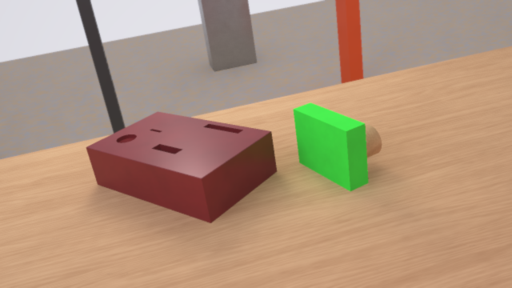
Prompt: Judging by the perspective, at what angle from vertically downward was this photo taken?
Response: 65°

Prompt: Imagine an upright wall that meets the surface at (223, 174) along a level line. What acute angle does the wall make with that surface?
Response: 0°

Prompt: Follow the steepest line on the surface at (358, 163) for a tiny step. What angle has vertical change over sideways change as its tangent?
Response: 90°

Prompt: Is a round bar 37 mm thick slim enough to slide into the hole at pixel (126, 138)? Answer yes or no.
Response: no

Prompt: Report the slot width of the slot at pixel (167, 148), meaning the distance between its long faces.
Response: 13 mm

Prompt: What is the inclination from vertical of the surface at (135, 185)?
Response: 0°

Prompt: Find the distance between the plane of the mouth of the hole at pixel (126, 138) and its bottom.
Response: 5 mm

